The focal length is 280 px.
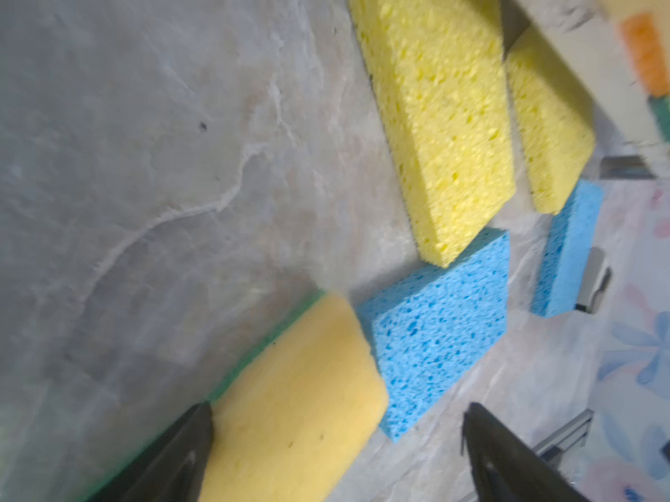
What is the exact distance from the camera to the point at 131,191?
0.268 feet

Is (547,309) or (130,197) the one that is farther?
(547,309)

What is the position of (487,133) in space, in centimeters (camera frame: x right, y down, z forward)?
(8.1, -5.8, 14.9)

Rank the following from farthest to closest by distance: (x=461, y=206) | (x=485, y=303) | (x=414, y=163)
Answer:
1. (x=485, y=303)
2. (x=461, y=206)
3. (x=414, y=163)

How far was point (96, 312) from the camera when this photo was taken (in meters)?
0.08

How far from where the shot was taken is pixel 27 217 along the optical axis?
0.233ft

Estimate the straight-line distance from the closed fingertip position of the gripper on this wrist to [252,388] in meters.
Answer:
0.03

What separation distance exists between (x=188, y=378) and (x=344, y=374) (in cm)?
5.8

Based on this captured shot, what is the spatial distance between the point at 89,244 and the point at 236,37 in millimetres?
72

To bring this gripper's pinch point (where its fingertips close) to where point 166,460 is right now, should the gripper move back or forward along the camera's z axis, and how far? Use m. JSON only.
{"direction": "back", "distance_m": 0.026}

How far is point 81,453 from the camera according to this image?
8.6 centimetres

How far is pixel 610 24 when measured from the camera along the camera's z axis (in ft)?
0.28

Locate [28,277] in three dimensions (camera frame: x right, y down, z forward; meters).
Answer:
(-0.079, 0.006, 0.073)

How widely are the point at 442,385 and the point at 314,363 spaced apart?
0.10m

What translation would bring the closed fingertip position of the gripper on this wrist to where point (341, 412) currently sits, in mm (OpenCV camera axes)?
(2, 10, 19)

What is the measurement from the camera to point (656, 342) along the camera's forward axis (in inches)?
19.96

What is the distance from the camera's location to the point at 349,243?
129 millimetres

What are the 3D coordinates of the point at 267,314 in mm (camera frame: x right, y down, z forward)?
(-27, 24, 113)

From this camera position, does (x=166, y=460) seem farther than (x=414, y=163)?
No

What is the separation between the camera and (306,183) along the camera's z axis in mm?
112

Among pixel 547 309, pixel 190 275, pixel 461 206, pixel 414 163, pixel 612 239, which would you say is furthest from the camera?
pixel 612 239

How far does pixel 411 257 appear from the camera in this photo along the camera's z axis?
6.15 inches

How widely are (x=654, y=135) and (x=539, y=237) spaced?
10.6 centimetres

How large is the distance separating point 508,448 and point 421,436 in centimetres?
15.0

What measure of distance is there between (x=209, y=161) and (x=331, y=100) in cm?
5.2

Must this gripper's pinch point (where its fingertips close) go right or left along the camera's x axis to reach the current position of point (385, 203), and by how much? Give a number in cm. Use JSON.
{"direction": "right", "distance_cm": 2.4}

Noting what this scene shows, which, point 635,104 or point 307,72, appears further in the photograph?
point 635,104
